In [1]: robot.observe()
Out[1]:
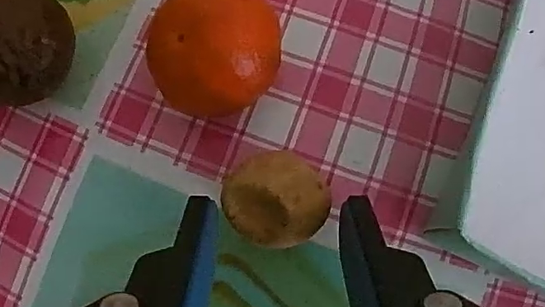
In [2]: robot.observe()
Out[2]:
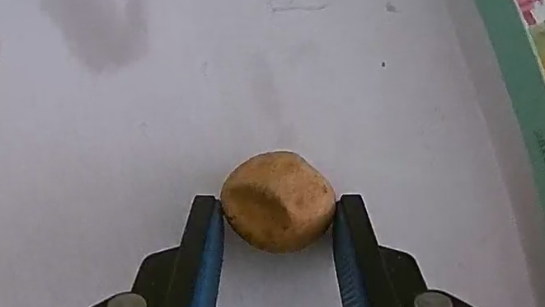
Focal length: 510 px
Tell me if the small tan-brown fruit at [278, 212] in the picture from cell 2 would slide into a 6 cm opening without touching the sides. yes
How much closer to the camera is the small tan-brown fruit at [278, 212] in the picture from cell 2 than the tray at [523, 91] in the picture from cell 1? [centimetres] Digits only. 2.9
